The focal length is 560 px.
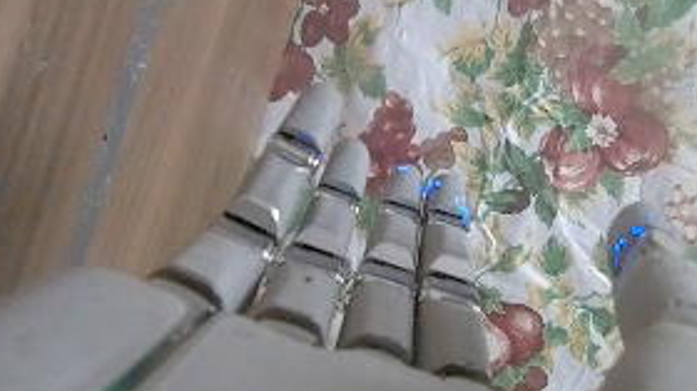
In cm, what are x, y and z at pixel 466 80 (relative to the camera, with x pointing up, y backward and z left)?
(10.1, -52.3, -11.6)

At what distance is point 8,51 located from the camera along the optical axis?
197 millimetres

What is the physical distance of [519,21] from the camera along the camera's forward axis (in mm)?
515

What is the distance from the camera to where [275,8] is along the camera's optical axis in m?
0.456

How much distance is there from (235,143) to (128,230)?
0.525 feet

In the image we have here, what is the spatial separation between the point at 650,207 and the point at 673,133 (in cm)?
7.2

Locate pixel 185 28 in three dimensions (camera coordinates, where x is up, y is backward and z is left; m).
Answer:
(0.079, -0.314, 0.080)

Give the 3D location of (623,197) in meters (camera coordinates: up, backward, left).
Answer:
(-0.002, -0.514, -0.275)

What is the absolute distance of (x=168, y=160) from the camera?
346 mm

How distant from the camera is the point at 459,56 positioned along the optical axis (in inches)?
20.58

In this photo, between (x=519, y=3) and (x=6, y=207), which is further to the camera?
(x=519, y=3)

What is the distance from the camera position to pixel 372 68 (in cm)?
53.1

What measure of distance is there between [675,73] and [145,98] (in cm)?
46.8

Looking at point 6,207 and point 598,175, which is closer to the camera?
point 6,207

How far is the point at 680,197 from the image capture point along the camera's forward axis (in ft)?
1.663

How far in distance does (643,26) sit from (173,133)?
1.413ft

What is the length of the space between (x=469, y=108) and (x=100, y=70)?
350 millimetres

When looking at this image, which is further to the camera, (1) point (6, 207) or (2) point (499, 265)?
(2) point (499, 265)

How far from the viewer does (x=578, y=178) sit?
20.39 inches

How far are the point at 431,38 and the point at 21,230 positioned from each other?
0.384 metres

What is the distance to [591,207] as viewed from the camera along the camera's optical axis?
51.8cm
